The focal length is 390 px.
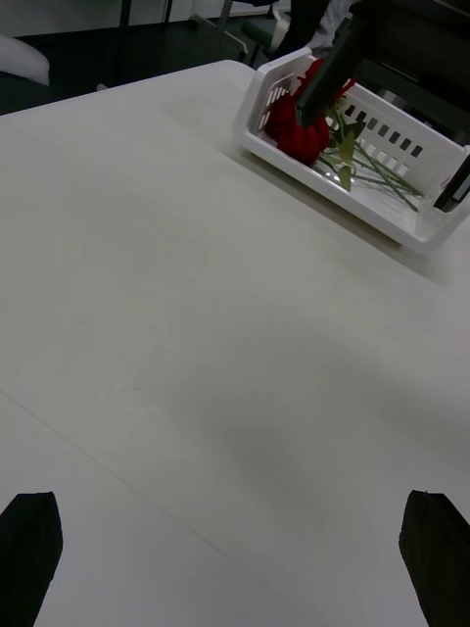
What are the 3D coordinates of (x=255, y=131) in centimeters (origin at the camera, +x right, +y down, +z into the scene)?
(3.6, -29.5, 62.0)

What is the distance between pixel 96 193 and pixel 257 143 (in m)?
0.269

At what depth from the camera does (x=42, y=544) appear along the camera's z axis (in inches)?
3.59

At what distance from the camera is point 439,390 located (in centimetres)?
44.1

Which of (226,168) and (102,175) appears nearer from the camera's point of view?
(102,175)

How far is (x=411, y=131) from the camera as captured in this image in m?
0.698

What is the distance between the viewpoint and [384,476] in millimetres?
346

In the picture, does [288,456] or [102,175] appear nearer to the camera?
[288,456]

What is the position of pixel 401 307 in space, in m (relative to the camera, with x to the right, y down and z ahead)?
(0.227, -0.009, 0.515)

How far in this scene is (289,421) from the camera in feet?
1.131

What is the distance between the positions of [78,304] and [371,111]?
2.136ft

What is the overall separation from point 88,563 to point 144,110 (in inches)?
23.44

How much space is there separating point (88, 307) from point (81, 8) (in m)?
2.536

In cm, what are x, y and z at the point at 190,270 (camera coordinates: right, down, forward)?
(-4.6, -4.6, 41.5)

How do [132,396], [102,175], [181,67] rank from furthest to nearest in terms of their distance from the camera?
[181,67] > [102,175] > [132,396]

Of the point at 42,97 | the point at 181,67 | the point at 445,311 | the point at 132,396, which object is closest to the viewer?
the point at 132,396

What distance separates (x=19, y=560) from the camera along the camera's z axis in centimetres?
8.2

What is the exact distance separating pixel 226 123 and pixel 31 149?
34.3 cm

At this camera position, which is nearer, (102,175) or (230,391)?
(230,391)

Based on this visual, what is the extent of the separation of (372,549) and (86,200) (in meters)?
0.433

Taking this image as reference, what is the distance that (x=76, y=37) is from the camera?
221.9 centimetres

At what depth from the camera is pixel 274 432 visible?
0.333 meters

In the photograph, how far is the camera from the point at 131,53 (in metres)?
2.343
